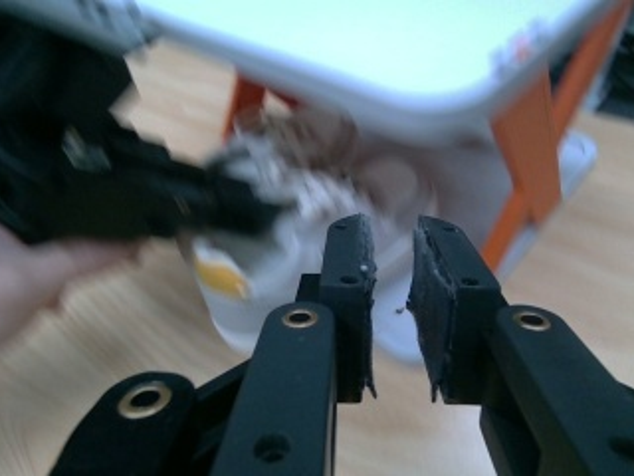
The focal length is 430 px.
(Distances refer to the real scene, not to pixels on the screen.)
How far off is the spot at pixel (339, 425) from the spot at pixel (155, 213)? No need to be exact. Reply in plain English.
They're about 6 in apart.
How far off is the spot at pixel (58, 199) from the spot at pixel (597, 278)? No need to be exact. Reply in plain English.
They're about 12 in apart.
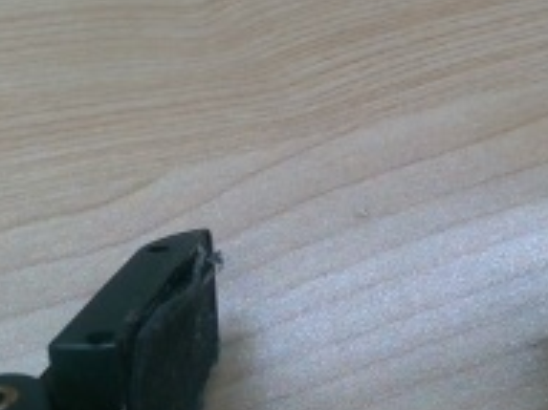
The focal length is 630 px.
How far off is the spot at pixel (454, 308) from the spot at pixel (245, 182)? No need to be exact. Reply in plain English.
They're about 2 in apart.
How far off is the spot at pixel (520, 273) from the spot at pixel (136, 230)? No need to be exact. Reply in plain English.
They're about 3 in apart.
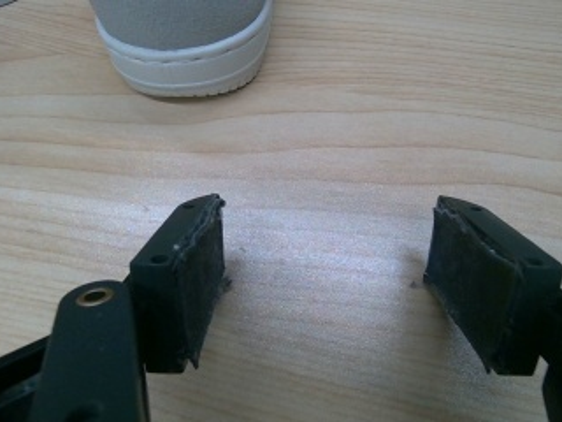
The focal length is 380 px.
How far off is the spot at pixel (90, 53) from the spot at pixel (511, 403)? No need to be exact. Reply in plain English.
They're about 7 in apart.
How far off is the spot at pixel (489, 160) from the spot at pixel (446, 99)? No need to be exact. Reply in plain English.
They're about 1 in apart.
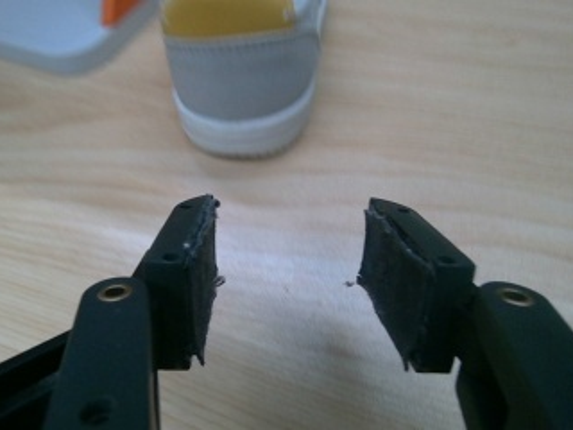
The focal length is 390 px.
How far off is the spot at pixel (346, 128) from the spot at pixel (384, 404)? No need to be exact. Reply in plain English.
They're about 4 in apart.
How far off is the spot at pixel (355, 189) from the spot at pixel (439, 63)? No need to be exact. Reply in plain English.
They're about 4 in apart.
